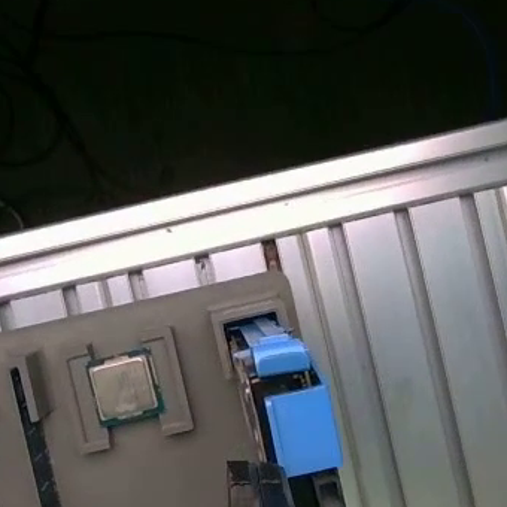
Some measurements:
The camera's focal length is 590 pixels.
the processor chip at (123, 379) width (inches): 1.3
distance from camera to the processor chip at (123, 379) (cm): 32.6
